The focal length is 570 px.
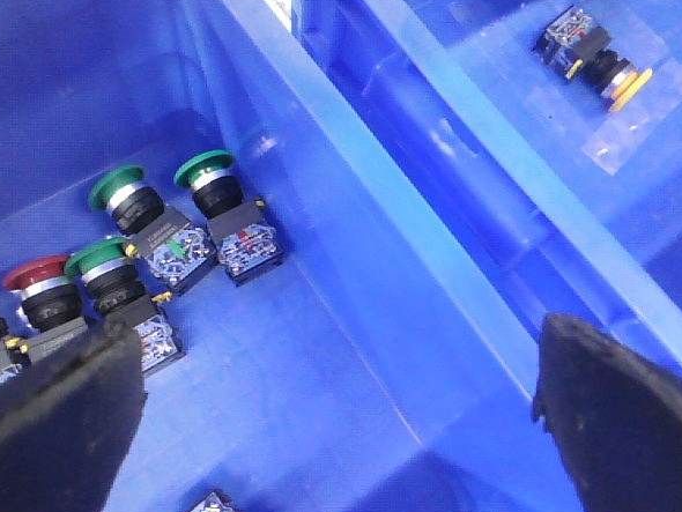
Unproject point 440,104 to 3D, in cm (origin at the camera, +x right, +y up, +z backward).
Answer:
(4.3, 6.4, -23.9)

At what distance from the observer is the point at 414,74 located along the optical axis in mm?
242

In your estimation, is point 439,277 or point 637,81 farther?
point 637,81

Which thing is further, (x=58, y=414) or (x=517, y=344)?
(x=517, y=344)

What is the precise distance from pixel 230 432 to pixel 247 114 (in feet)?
0.579

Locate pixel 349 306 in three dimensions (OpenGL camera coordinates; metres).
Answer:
(0.005, -0.028, -0.315)

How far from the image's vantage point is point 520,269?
256 mm

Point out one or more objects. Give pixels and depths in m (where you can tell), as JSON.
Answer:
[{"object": "yellow button", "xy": [630, 88], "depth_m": 0.405}, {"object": "crate wall", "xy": [425, 194]}]

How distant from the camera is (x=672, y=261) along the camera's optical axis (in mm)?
391

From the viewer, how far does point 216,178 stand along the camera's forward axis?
1.098 feet

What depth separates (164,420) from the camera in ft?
1.062

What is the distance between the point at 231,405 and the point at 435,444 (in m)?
0.116

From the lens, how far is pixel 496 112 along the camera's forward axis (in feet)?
0.743

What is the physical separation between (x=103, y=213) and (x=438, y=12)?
0.921 ft

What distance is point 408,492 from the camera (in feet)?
1.070

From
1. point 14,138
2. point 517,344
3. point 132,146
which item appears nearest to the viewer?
point 517,344

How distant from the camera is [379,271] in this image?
247 mm

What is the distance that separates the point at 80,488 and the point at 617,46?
19.04 inches
